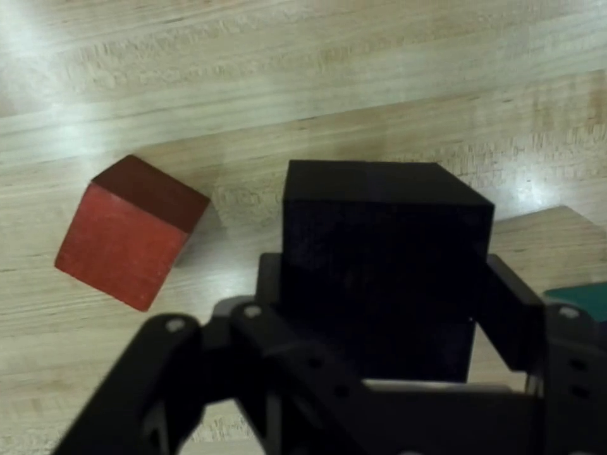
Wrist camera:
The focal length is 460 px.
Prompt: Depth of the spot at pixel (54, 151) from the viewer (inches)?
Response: 9.8 in.

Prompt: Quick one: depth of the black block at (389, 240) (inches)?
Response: 5.7 in.

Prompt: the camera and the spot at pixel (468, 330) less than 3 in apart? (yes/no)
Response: No.

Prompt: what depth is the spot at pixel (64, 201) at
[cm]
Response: 26.1 cm.

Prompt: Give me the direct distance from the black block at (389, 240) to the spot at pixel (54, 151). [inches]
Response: 7.8 in.

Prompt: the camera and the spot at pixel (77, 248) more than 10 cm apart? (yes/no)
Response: Yes.

